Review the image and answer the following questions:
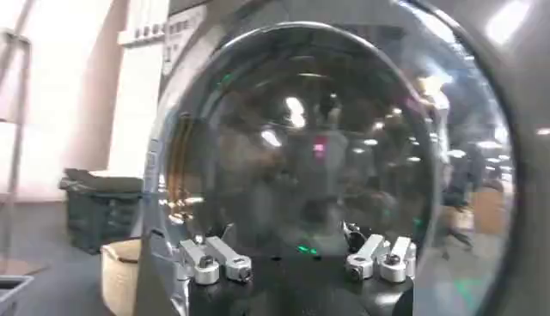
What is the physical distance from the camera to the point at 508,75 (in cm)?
25.8

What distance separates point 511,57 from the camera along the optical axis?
0.258 meters

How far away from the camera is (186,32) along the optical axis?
1.574 ft

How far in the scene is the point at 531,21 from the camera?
10.02 inches

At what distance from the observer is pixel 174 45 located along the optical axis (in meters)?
0.488

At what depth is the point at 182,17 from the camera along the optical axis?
48.8 centimetres

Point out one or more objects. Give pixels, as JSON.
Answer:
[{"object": "dryer door", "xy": [301, 129]}]
